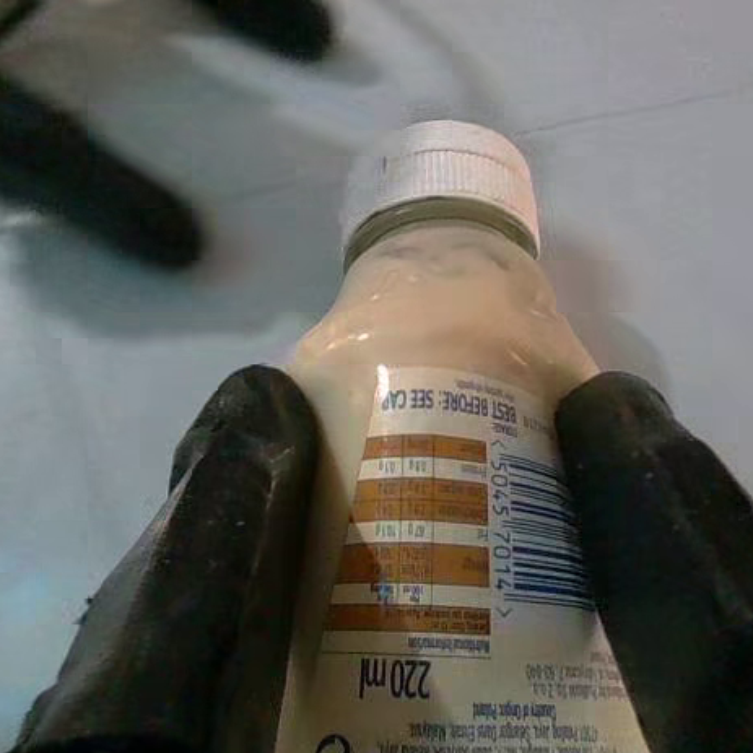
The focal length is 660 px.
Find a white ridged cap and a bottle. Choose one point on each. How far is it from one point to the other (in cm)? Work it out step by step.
White ridged cap: at (444, 158), depth ≈ 11.7 cm
Bottle: at (452, 657), depth ≈ 7.2 cm
Difference in the image plane ≈ 7.0 cm
Depth difference = 11.7 - 7.2 = 4.5 cm
Distance = √(difference in the image plane² + depth difference²) = √(7.0² + 4.5²) = 8.3 cm
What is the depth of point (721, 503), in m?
0.065
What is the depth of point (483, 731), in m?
0.070
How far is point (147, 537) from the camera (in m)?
0.063
